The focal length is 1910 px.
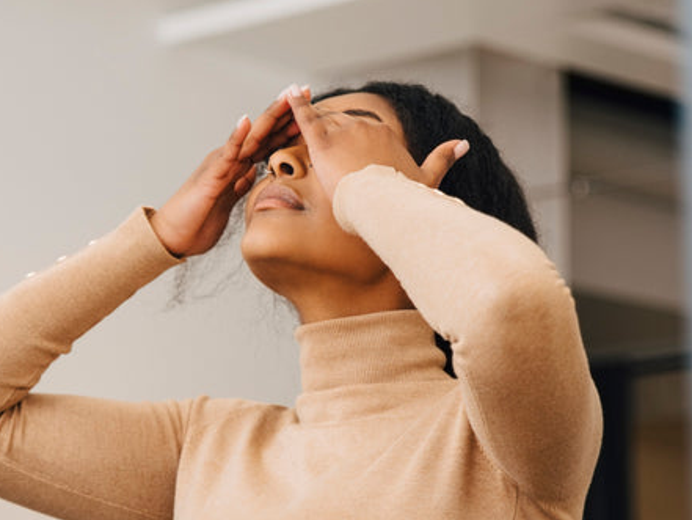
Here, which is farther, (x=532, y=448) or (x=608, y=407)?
(x=608, y=407)

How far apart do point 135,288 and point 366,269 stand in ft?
0.84

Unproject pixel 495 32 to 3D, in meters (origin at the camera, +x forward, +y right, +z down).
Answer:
(4.45, 0.35, -0.53)

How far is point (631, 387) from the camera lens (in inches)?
207

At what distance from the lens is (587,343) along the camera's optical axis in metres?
5.13

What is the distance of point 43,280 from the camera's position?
172 cm

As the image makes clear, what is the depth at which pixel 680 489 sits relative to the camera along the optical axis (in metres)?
5.53

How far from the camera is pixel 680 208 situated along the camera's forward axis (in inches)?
204

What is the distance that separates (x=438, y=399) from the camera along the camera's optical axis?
1.58 metres

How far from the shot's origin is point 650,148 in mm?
5550

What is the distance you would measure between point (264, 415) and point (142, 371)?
199cm

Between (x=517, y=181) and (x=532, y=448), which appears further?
(x=517, y=181)

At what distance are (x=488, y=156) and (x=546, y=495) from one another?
476 mm

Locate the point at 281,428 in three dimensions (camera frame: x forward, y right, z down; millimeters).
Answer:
(1647, -56, 145)

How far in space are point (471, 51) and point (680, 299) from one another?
1.09 m

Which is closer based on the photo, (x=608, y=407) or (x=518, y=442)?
(x=518, y=442)

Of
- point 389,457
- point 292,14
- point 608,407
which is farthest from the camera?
point 608,407

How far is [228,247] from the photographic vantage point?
2.37 m

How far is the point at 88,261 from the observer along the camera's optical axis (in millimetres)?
1723

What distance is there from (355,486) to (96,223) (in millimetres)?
3046

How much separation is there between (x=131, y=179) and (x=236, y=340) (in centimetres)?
207

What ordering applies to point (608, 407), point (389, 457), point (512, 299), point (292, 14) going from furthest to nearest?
point (608, 407) → point (292, 14) → point (389, 457) → point (512, 299)

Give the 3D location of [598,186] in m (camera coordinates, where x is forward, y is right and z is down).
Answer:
(4.92, 0.65, -0.19)
